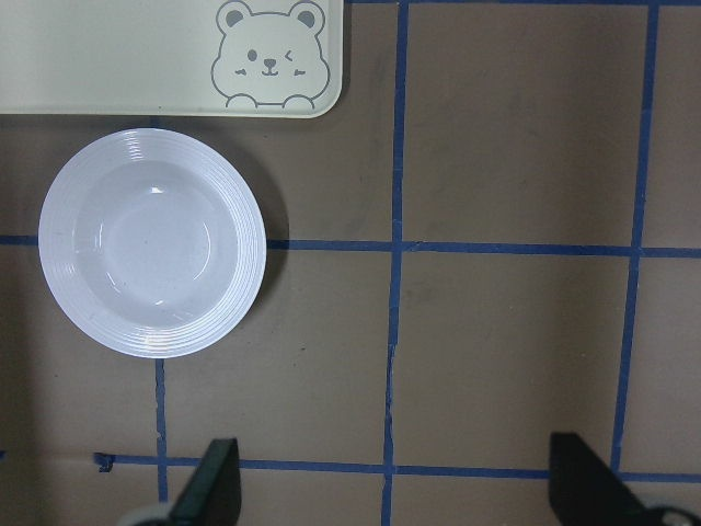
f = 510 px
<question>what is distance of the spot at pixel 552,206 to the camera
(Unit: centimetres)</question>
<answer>50.2</answer>
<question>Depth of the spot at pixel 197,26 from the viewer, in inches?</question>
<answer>19.3</answer>
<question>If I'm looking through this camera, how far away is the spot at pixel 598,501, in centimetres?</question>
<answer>11.7</answer>
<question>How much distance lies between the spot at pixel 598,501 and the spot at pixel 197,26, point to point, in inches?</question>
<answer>20.2</answer>
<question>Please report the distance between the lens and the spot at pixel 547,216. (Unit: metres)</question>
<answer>0.503</answer>
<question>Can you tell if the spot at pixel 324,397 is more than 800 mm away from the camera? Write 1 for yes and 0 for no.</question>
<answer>0</answer>
